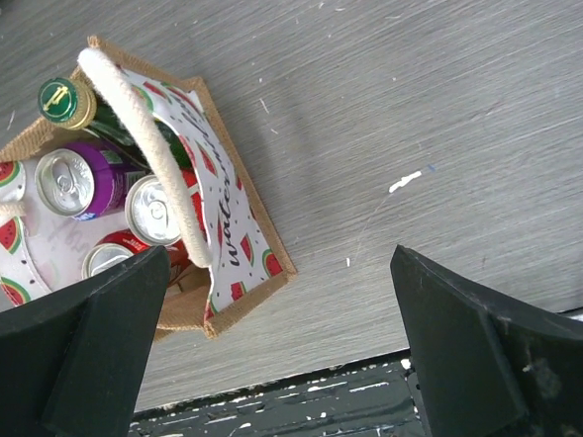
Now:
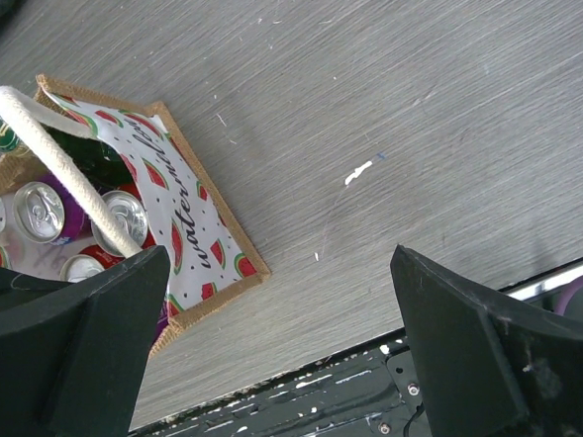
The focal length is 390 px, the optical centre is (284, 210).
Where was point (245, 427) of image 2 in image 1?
[249, 424]
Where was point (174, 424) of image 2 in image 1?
[173, 413]
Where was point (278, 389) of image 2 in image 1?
[289, 390]
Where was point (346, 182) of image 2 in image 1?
[391, 190]
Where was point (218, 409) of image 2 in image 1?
[222, 403]
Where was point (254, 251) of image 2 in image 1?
[282, 249]
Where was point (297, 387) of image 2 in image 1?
[309, 390]
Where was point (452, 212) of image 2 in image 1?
[497, 235]
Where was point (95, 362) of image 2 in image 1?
on the gripper
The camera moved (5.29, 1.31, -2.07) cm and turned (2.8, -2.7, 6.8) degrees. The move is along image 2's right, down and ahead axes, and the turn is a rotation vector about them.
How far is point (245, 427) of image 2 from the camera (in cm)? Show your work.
In image 1: (249, 424)
Lens distortion: small
Without the rotation = (249, 424) rotated by (-2.8, 2.7, -6.8) degrees = (294, 451)
Disparity in x = 294 - 245 = 49 px
Pixels from centre = 294 - 284 = 10 px
Depth = (focal length · move right - pixels from centre · move ahead) / disparity = (390 · 5.29 - 10 · (-2.07)) / 49 = (2063.1 - (-20.7)) / 49 = 2083.8 / 49 = 42.5 cm
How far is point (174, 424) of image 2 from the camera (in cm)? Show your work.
In image 1: (173, 413)
Lens distortion: small
Without the rotation = (173, 413) rotated by (-2.8, 2.7, -6.8) degrees = (216, 446)
Disparity in x = 216 - 174 = 42 px
Pixels from centre = 216 - 284 = -68 px
Depth = (focal length · move right - pixels from centre · move ahead) / disparity = (390 · 5.29 - (-68) · (-2.07)) / 42 = (2063.1 - 140.76) / 42 = 1922.34 / 42 = 45.8 cm
